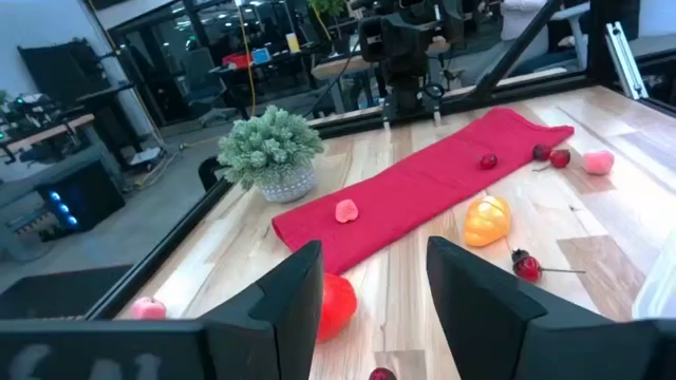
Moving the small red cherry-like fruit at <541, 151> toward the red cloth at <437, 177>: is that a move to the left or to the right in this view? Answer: left
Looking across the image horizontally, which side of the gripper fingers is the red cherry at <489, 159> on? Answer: right
